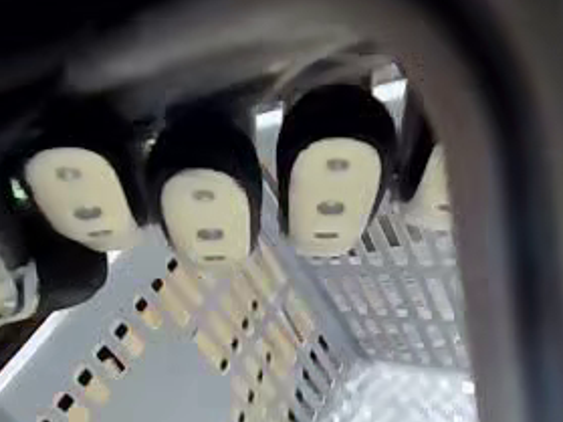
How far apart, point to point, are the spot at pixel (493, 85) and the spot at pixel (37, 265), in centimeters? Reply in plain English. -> The actual distance between the spot at pixel (493, 85) and the spot at pixel (37, 265) is close to 7.2 cm.
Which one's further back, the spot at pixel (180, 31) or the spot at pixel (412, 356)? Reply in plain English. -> Between the spot at pixel (180, 31) and the spot at pixel (412, 356), the one lying at greater depth is the spot at pixel (412, 356).
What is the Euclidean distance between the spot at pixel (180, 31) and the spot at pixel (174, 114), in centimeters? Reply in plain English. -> Going straight from the spot at pixel (180, 31) to the spot at pixel (174, 114) covers 2.3 cm.
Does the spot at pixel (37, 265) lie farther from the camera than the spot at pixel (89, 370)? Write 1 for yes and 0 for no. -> 0
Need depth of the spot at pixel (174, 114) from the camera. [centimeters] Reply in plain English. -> From the viewpoint of this photo, the spot at pixel (174, 114) is 8.5 cm away.
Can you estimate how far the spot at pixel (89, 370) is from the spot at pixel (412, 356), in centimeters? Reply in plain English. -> The Euclidean distance from the spot at pixel (412, 356) to the spot at pixel (89, 370) measures 20.6 cm.
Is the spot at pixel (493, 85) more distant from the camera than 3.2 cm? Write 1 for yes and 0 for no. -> 1
